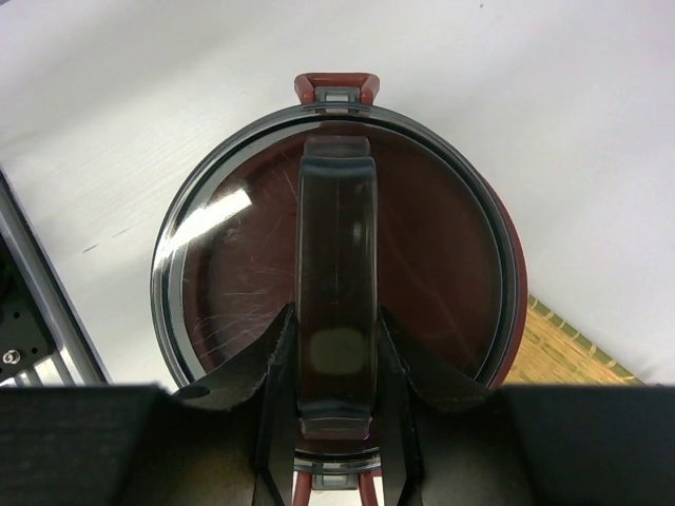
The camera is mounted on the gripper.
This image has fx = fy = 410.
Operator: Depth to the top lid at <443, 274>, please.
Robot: Estimated at 16.0 centimeters.
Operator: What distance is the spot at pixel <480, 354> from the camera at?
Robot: That's 16.0 centimeters.
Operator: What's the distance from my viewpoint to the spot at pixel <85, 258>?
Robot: It's about 41.6 centimeters away.
